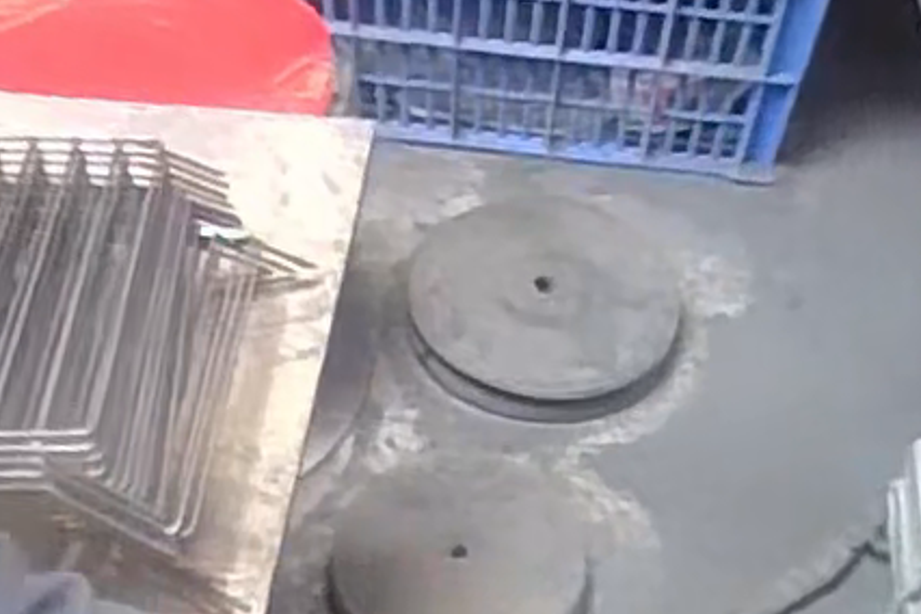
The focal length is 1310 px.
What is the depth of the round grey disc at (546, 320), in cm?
138.3
